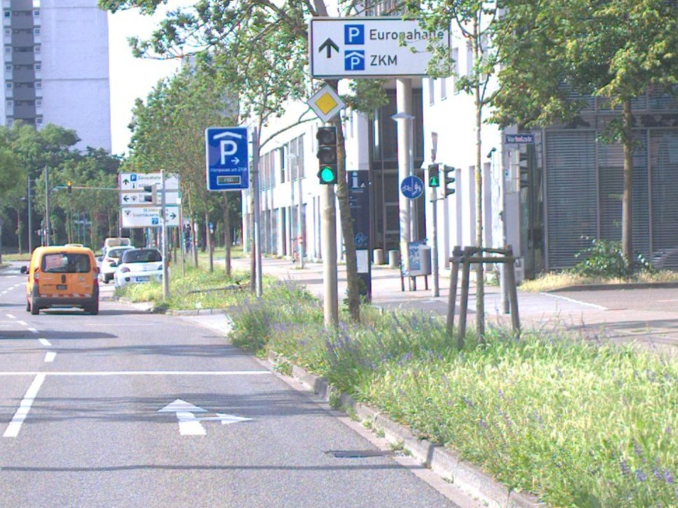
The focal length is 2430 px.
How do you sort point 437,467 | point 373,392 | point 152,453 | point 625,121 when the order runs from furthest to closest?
1. point 625,121
2. point 373,392
3. point 152,453
4. point 437,467

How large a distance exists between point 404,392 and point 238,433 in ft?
6.01

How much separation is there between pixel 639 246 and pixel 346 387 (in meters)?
35.6

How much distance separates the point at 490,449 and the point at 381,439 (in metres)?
4.18

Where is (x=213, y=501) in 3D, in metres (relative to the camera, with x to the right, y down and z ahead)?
(-0.77, 1.52, 14.93)

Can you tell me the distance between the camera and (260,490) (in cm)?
1562

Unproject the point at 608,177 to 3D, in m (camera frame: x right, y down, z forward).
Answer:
(6.89, -1.95, 62.45)

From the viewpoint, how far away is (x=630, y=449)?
13.9 metres

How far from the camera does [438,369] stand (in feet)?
73.0

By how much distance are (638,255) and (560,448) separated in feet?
148

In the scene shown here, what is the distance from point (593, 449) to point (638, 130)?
4481 centimetres

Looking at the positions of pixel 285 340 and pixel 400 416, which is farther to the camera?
pixel 285 340

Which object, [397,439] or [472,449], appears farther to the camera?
[397,439]

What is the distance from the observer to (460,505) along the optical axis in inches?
583

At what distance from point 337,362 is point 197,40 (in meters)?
10.8

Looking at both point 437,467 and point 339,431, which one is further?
point 339,431

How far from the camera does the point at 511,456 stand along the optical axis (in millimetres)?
14626

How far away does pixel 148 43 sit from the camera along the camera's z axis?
37239 mm

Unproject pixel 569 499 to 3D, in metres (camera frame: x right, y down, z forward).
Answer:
(1.21, 1.28, 12.76)

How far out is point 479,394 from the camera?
19.7 meters

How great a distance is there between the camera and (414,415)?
19473 mm

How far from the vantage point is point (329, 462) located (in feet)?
58.8

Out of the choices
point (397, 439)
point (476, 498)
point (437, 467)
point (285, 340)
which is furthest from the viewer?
point (285, 340)
